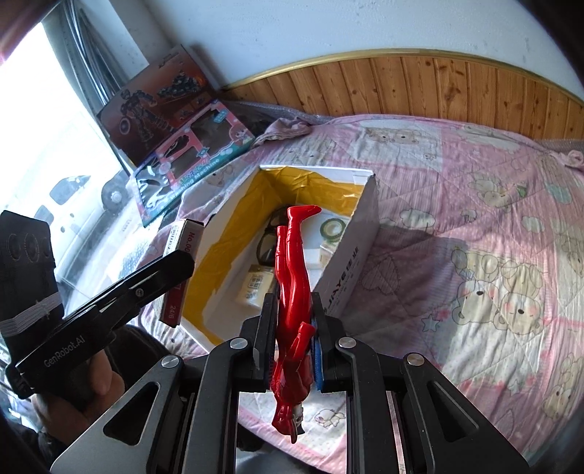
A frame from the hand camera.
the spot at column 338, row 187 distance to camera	0.355 metres
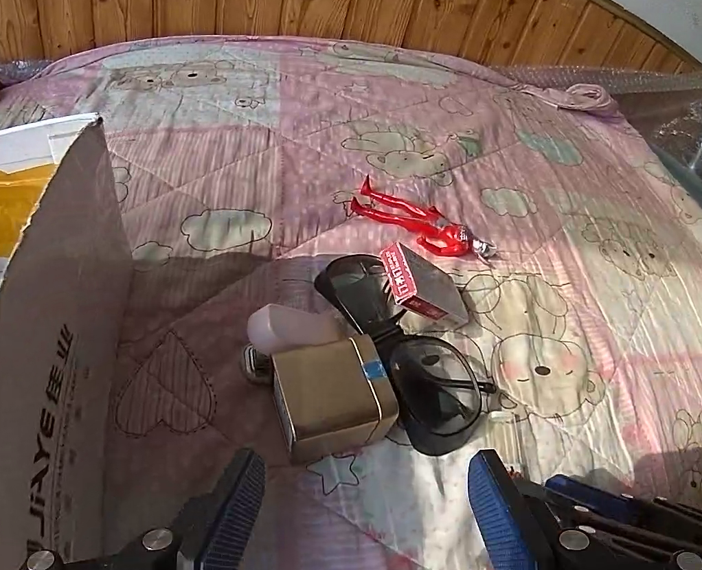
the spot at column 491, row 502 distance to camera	0.091 metres
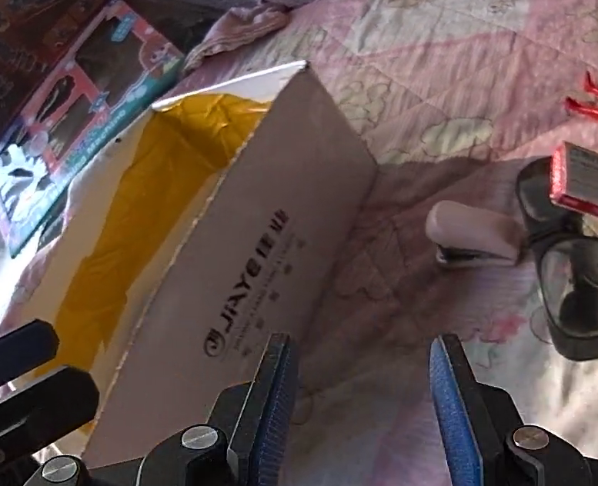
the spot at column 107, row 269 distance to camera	0.454 metres
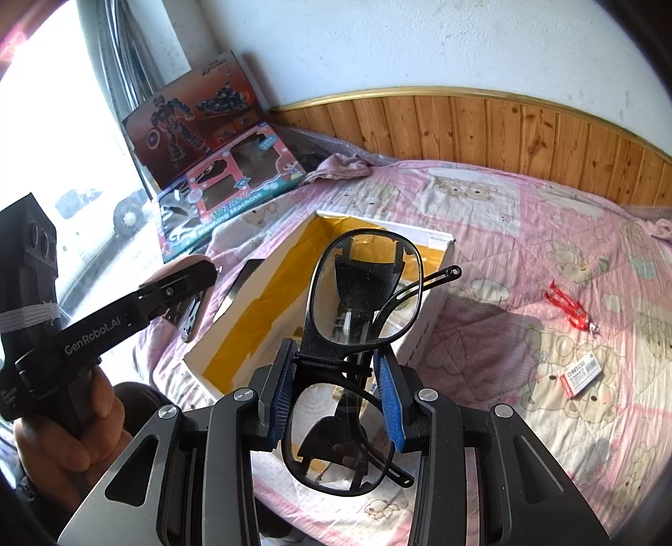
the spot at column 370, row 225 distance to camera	0.363 metres
